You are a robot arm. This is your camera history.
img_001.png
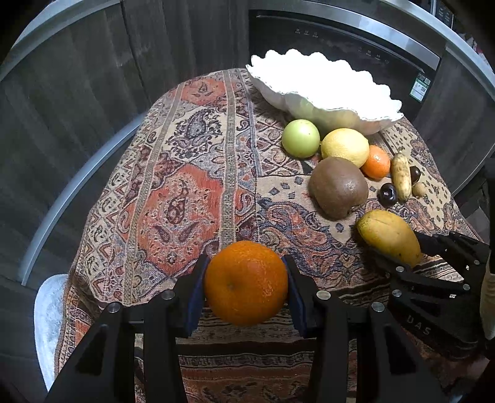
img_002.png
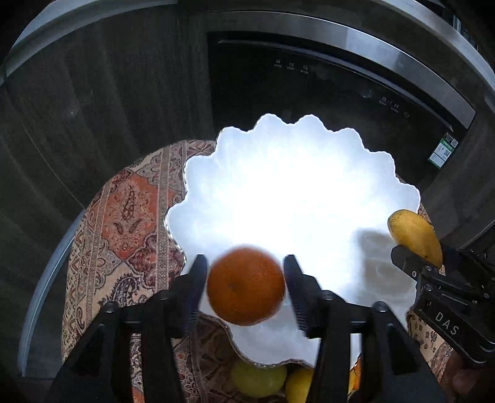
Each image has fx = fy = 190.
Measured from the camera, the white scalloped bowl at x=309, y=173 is 24.0 centimetres away.
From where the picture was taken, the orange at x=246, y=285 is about 8.3 centimetres away.
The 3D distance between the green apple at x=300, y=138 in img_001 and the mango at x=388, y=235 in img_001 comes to 14.0 centimetres.
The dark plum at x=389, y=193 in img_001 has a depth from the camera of 18.0 centimetres.
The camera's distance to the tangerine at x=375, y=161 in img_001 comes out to 19.1 centimetres.
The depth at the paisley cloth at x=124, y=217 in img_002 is 22.0 centimetres.
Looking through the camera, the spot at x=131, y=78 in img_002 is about 24.8 centimetres away.
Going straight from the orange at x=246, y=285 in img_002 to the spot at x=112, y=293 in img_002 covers 18.3 centimetres.
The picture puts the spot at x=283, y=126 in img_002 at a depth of 22.9 centimetres.
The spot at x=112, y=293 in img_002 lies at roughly 16.4 centimetres from the camera.
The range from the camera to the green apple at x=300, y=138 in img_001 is 20.1 centimetres.
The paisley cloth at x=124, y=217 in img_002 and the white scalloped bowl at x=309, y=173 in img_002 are 25.7 centimetres apart.
